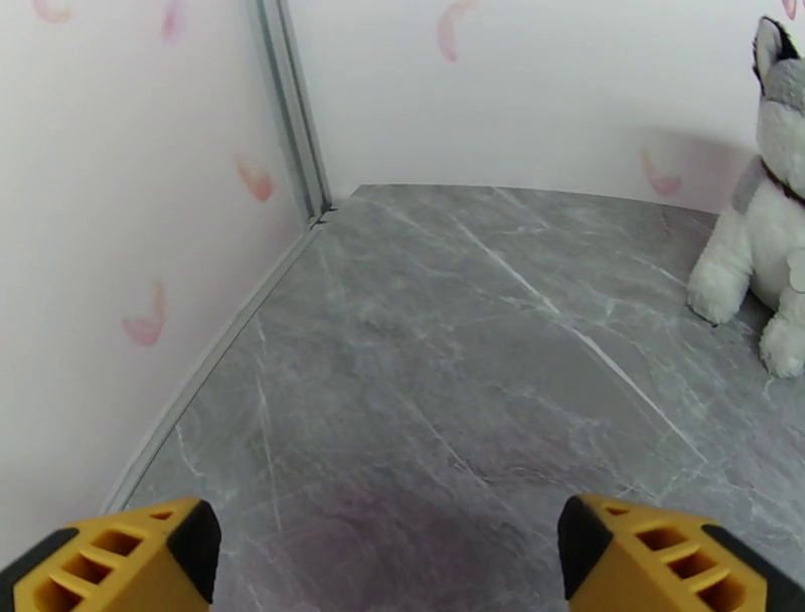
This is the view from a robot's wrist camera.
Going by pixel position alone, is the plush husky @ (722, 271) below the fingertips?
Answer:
no
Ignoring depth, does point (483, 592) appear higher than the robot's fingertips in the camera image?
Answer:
no
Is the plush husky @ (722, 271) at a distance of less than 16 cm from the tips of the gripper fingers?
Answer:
no
